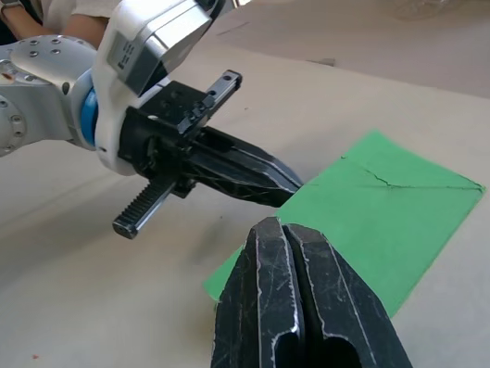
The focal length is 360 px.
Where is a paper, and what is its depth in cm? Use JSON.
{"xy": [385, 205], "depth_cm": 19.2}
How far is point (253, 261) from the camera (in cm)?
7.2
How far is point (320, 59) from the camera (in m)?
0.386
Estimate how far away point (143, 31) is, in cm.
15.2
